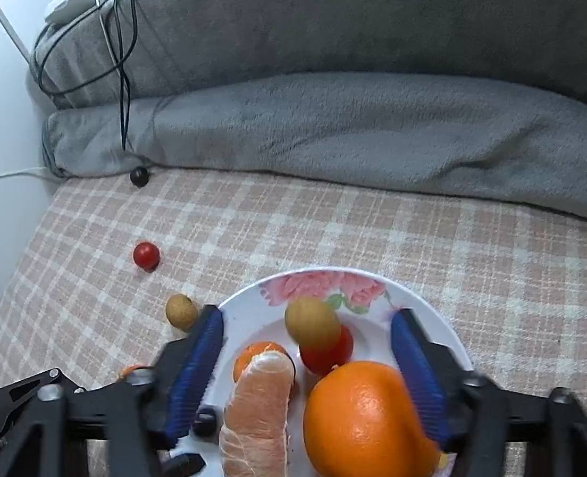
Determine the distance from the longan seen at (311,320) to the surface at (172,118).
(1) 24.7 centimeters
(2) 15.5 centimeters
1

Please verify whether the lens is less than 7 centimeters from the longan seen at (311,320).
(1) No
(2) Yes
1

Pick the farther one: the segment seen at (262,447) or the orange seen at (368,431).
(1) the orange
(2) the segment
2

need distance the segment seen at (262,447) to the surface at (52,52)
(1) 50.5 centimeters
(2) 74.9 centimeters
1

Which is at less depth: the surface at (232,298) or the tomato seen at (328,351)?
(1) the tomato seen at (328,351)
(2) the surface at (232,298)
1

